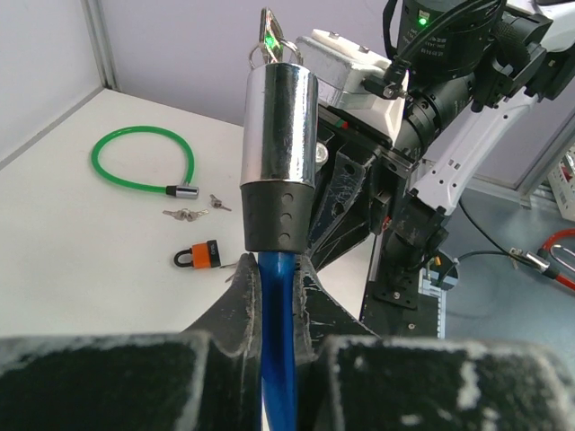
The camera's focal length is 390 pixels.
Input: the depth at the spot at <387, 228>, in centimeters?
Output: 68.2 cm
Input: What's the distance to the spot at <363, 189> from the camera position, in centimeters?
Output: 25.6 cm
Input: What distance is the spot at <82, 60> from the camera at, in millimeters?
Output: 876 mm
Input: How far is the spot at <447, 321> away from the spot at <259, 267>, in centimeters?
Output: 57.9 cm
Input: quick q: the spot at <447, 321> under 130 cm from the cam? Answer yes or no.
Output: yes
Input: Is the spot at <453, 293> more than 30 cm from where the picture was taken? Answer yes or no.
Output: yes
